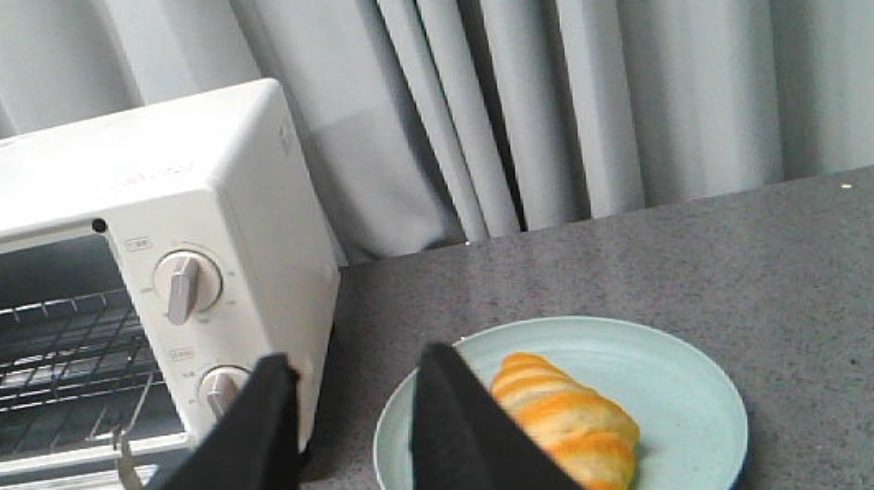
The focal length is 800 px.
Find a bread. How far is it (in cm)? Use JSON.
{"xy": [568, 426], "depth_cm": 41.2}
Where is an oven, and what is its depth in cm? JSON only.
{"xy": [237, 226], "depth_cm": 43.7}
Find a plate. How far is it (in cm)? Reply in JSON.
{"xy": [680, 423], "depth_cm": 45.3}
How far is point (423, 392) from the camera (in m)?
0.100
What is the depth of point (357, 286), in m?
0.711
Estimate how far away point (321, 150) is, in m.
0.751
